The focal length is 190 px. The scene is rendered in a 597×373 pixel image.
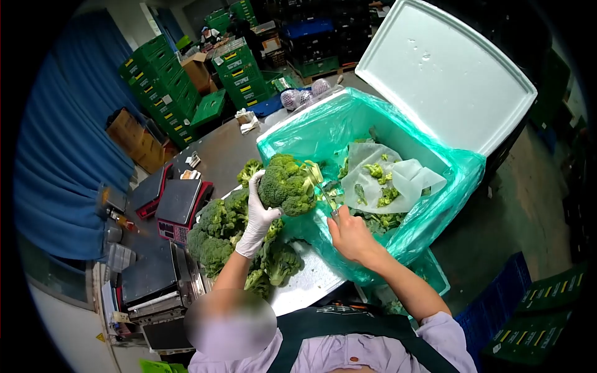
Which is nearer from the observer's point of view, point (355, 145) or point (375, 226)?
point (375, 226)

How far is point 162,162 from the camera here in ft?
5.362

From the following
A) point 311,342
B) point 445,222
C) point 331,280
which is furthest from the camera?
point 331,280

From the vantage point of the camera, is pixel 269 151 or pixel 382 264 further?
pixel 269 151

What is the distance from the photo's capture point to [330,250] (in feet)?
1.352

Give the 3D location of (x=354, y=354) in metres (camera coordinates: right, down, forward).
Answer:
(0.073, 0.242, 0.199)

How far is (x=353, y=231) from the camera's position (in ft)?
1.061

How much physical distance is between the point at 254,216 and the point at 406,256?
1.123 ft

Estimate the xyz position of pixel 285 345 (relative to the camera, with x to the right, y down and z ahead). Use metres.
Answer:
(-0.032, 0.242, 0.225)

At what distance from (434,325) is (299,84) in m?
2.514

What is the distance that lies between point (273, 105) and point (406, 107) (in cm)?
78.2

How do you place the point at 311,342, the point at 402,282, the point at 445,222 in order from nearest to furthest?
the point at 311,342
the point at 402,282
the point at 445,222

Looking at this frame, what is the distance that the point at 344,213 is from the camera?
35.1 cm

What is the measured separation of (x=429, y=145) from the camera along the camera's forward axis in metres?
0.469

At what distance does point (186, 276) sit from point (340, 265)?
58.1cm

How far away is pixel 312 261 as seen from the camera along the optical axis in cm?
60.5

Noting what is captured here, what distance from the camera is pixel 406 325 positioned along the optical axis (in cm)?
25.7

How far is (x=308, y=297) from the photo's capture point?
54.4 cm

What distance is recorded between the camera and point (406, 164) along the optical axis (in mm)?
447

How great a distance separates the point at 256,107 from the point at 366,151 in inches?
31.23

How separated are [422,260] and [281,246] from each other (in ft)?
3.337

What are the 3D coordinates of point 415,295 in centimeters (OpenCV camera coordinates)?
(20.2, 19.0, 26.8)

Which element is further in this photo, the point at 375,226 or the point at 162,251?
the point at 162,251
